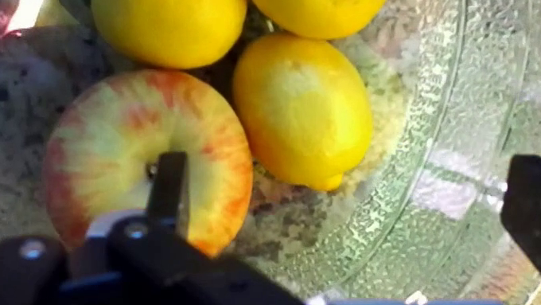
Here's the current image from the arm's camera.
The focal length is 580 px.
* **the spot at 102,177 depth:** 20.0 cm
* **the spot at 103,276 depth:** 11.1 cm
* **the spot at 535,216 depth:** 14.8 cm
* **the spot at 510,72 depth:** 26.1 cm
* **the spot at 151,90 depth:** 21.1 cm
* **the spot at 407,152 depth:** 30.7 cm
